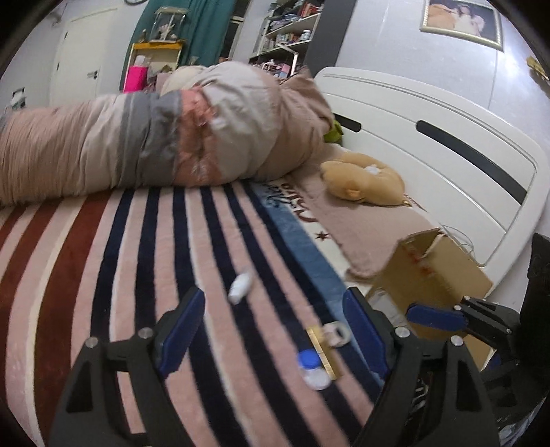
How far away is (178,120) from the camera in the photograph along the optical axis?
1.327ft

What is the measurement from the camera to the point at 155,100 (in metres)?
0.39

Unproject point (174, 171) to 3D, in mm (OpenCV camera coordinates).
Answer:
(-245, -150, 463)

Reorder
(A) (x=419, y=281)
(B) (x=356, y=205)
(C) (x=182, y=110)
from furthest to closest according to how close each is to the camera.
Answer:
(B) (x=356, y=205)
(C) (x=182, y=110)
(A) (x=419, y=281)

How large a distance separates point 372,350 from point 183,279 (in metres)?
0.29

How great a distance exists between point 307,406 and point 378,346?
20.8cm

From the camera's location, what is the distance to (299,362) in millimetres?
239

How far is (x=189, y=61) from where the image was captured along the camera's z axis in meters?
1.75

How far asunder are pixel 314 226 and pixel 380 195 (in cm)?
21.1

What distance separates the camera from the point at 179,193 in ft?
1.64

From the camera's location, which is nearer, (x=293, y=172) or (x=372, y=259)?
(x=372, y=259)

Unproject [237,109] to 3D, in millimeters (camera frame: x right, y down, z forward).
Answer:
(-86, -287, 428)

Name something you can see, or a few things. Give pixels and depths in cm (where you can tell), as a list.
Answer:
- cardboard box (433, 271)
- rolled quilt (154, 137): 38.7 cm
- white headboard (447, 144)
- flat gold box (321, 350): 26.4 cm
- tan plush (364, 183): 50.0 cm

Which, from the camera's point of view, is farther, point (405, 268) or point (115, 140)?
point (115, 140)

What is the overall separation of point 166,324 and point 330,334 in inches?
10.37

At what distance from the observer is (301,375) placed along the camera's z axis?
22.7 cm

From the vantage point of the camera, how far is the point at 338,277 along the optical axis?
0.40 metres

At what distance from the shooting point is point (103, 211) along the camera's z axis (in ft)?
1.17
